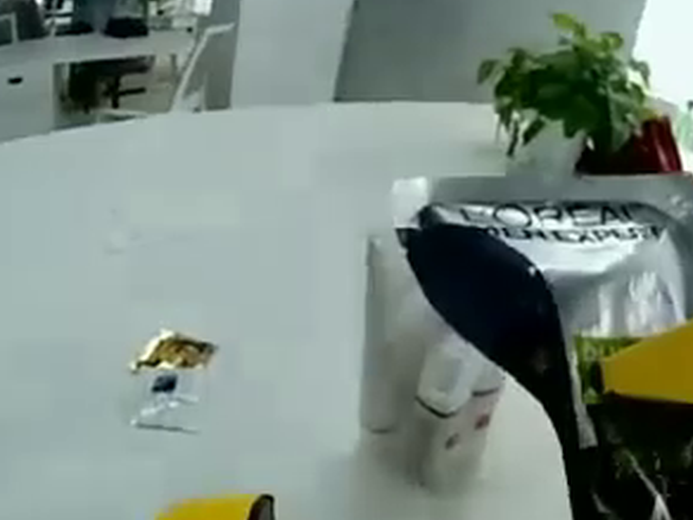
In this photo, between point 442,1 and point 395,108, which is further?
point 442,1

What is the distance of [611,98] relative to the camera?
0.828 meters

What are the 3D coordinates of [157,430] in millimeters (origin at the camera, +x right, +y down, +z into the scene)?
(-158, 128, 365)

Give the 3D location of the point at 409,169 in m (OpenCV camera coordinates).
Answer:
(0.113, -0.166, 0.917)

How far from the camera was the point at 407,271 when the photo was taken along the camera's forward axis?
0.943 feet

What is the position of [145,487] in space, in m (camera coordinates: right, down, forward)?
(-0.157, 0.156, 0.318)

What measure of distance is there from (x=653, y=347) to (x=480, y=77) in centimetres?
103.1

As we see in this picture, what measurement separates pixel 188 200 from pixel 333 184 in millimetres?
243

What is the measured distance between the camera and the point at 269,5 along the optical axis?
2.659 m

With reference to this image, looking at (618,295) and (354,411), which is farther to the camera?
(354,411)

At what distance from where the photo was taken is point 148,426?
1.207ft

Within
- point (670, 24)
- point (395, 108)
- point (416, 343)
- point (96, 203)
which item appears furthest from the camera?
point (670, 24)

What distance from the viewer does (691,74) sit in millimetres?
1866

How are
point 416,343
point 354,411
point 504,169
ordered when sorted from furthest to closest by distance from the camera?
point 504,169
point 354,411
point 416,343

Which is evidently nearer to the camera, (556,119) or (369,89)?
(556,119)

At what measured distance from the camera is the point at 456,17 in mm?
2935

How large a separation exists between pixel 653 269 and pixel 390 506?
0.264 meters

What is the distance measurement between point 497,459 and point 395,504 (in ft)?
0.304

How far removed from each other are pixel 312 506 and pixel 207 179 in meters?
0.602

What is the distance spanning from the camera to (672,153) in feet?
2.977

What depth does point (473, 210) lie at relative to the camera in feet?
0.435

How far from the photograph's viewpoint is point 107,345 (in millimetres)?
444

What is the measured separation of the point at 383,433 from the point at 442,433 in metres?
0.054
